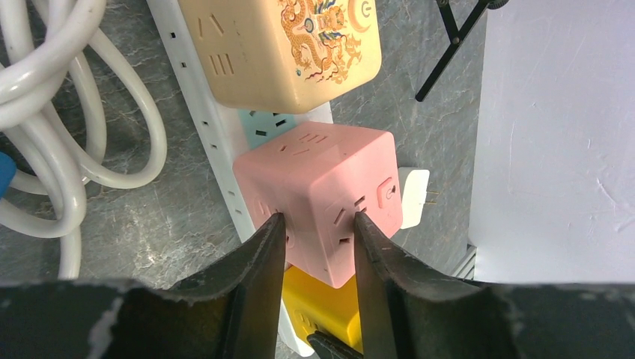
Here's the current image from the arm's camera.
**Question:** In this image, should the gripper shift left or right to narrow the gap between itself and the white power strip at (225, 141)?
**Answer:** Left.

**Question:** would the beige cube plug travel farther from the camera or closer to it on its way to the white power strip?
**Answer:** Farther.

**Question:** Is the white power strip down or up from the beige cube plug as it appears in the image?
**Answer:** Down.

